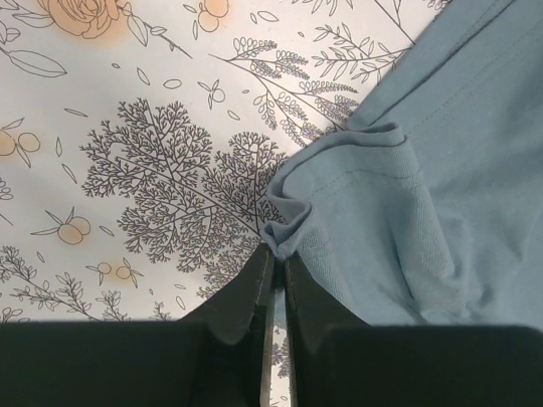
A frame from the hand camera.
Q1. Camera-to-surface at column 169, row 385 range, in millimeters? Roughly is fine. Leave out the unit.
A1. 31

Q2. Camera-to-surface at column 462, row 133 range, in millimeters? Roughly is fine. Leave out the unit.
A2. 199

Q3. Camera-to-surface at column 334, row 264 range, in millimeters? Roughly is fine. Leave out the unit.
A3. 187

Q4. Camera-to-surface at column 454, row 120 range, in millimeters? Roughly is fine. Leave out the unit.
A4. 196

Q5. Camera-to-surface at column 290, row 18 range, in millimeters? Roughly is fine. Leave out the unit.
A5. 171

Q6. Camera-to-surface at column 513, row 15 range, in millimeters? Roughly is fine. Leave out the unit.
A6. 184

